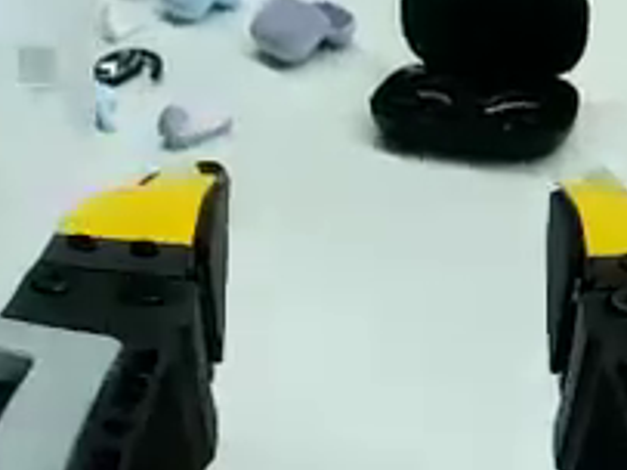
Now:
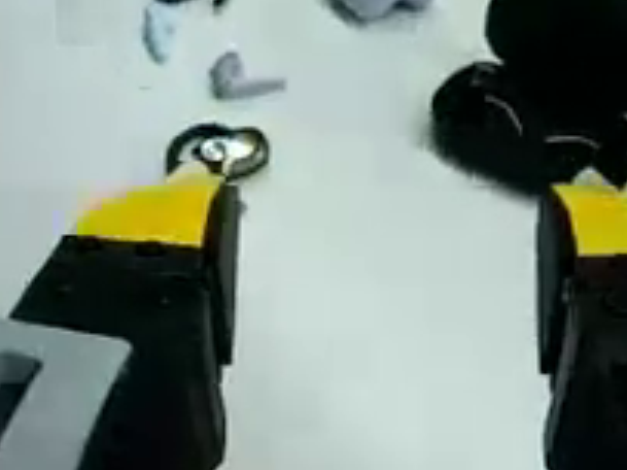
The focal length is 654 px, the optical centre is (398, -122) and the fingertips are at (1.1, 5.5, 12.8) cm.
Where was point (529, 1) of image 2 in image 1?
out of view
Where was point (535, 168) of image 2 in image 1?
[483, 139]
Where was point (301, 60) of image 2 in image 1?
[240, 103]
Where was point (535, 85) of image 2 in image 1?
[459, 63]
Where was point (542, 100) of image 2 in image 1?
[469, 74]
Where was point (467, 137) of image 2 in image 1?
[409, 126]
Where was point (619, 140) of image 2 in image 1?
[556, 98]
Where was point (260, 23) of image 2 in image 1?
[197, 84]
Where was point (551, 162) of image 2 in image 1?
[496, 130]
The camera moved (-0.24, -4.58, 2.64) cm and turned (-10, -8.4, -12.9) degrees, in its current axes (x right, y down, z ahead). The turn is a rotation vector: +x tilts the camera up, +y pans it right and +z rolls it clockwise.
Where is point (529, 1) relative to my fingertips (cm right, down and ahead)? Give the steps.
In image 1: out of view, so can't triangulate
Depth ~ 28.3 cm
Right of the camera ~ 5.8 cm
Down from the camera ~ 5.4 cm
Offset = (right, down, depth) - fingertips = (5.8, 5.4, 28.3) - (1.1, 5.5, 12.8) = (4.7, -0.1, 15.5) cm
Between the fingers? no
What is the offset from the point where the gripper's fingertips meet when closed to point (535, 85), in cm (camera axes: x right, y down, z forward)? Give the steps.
In image 1: (459, 63)
Lens distortion: significant, but it mostly cancels in the depth
Without the rotation = (459, 63) rotated by (10, 8.4, 12.9) degrees = (523, -33)
Disparity in y = -33 - 85 = -118 px
Pixels from centre = -33 - (-122) = 89 px
Depth = (focal length * move down - pixels from centre * move ahead) / disparity = (654 * (-4.58) - 89 * 2.64) / (-118) = (-2995.32 - 234.96) / (-118) = -3230.28 / (-118) = 27.4 cm
Right of the camera ~ 6.1 cm
Down from the camera ~ 9.1 cm
Offset = (right, down, depth) - fingertips = (6.1, 9.1, 27.4) - (1.1, 5.5, 12.8) = (5.0, 3.6, 14.6) cm
Between the fingers? no
